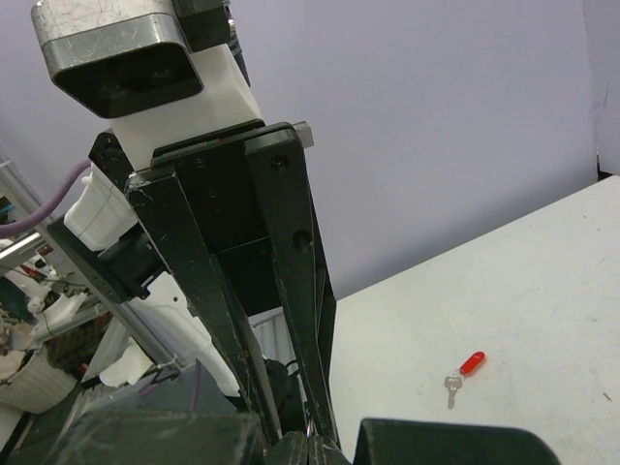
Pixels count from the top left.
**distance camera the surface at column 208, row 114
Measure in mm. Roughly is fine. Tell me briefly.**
Around 138 millimetres.

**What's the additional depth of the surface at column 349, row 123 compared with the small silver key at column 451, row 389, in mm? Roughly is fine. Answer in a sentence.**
The surface at column 349, row 123 sits 170 millimetres further back.

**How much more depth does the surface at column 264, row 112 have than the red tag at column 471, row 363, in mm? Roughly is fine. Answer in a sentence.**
I'd say 132 millimetres.

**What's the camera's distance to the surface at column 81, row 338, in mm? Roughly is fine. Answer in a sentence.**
I'd say 1193 millimetres.

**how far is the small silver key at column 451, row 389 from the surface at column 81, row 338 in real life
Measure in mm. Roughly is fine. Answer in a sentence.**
My estimate is 1138 millimetres.

